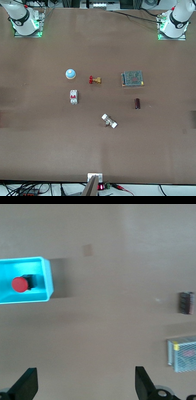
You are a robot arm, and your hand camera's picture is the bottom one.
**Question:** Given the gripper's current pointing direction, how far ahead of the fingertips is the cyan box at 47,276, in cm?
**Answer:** 26.7 centimeters.

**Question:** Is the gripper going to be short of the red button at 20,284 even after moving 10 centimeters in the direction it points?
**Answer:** Yes.

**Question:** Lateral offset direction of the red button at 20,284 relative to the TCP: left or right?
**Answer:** Left.

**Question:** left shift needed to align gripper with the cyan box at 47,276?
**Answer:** Yes.

